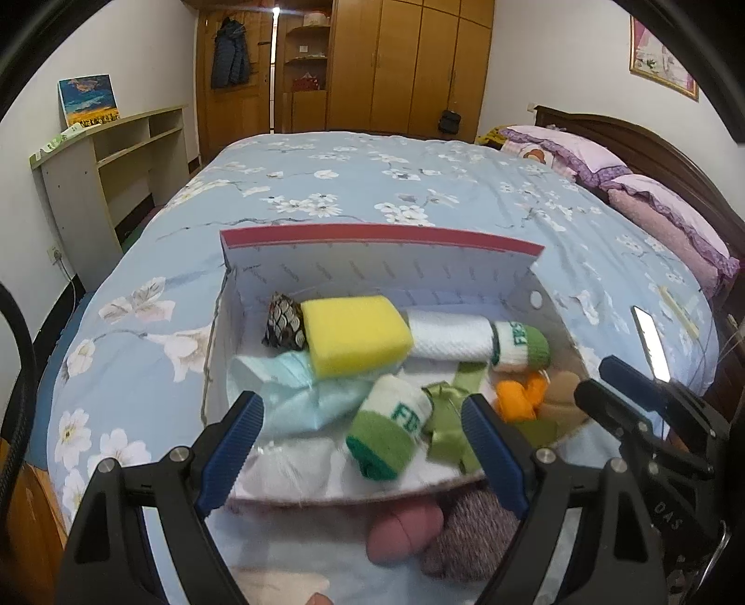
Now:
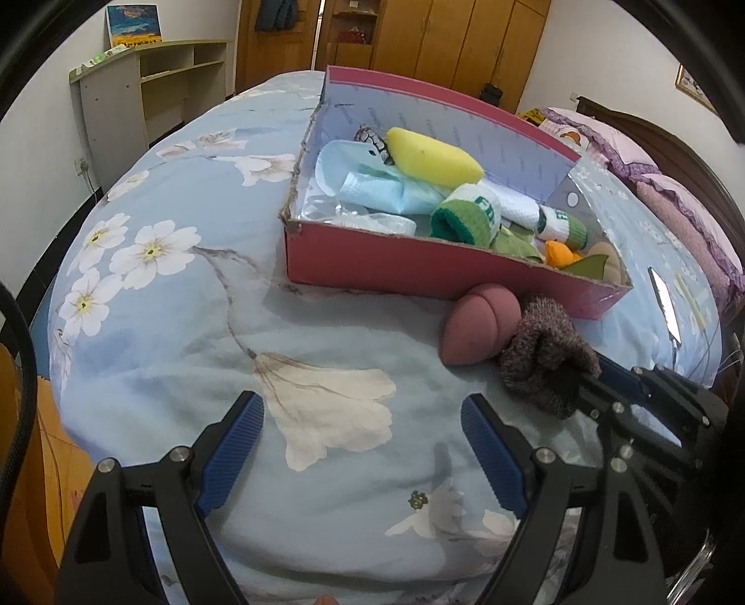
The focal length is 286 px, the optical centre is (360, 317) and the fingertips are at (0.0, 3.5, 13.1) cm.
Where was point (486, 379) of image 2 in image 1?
[409, 571]
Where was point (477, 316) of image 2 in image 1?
[394, 539]
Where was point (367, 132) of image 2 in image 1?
[280, 307]
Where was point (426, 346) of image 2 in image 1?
[354, 548]
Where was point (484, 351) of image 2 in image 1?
[403, 557]
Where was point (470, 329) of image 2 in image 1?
[389, 546]
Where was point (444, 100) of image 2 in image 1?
[364, 237]
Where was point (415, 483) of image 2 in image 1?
out of view
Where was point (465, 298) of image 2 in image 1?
[383, 517]
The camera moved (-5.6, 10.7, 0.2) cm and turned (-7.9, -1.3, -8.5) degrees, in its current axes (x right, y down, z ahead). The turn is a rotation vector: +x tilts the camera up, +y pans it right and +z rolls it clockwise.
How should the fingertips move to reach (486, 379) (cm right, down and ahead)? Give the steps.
Same point in image 1: (409, 571)
Lens distortion: too large to triangulate
Depth ≈ 14.8 cm
Right of the camera ≈ 7.1 cm
Down from the camera ≈ 3.5 cm
From the fingertips = (right, down, depth) − fingertips = (7.1, 3.5, 14.8) − (0.0, 3.5, 13.1) = (7.1, 0.0, 1.7) cm
If I closed now, would that point be between the fingertips? no
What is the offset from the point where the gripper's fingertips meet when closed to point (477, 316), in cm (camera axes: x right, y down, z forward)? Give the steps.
Same point in image 1: (394, 539)
Lens distortion: too large to triangulate
Depth ≈ 13.7 cm
Right of the camera ≈ 5.9 cm
Down from the camera ≈ -0.1 cm
From the fingertips = (right, down, depth) − fingertips = (5.9, -0.1, 13.7) − (0.0, 3.5, 13.1) = (5.9, -3.6, 0.6) cm
If I closed now, would that point be between the fingertips? no
